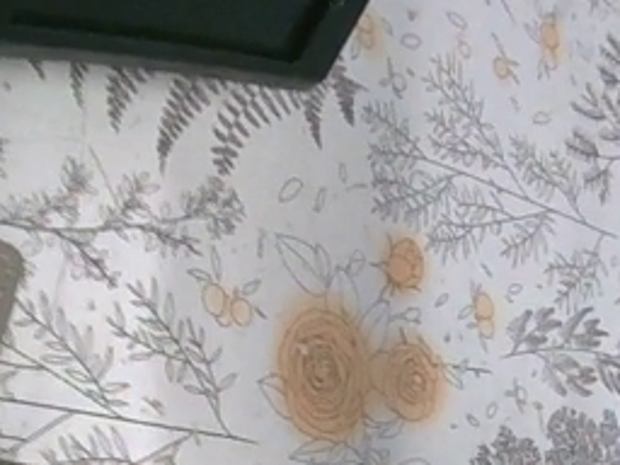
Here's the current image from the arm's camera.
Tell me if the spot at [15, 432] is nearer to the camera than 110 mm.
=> No.
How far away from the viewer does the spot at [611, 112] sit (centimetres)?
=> The spot at [611, 112] sits about 48.5 cm away.
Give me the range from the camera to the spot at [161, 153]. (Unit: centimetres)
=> The camera is 29.6 cm from the spot at [161, 153].
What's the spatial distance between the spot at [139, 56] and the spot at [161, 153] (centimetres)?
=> Around 4.3 cm, point to point.
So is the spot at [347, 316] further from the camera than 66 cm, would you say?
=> No.
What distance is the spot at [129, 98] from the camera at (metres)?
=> About 0.292 m.
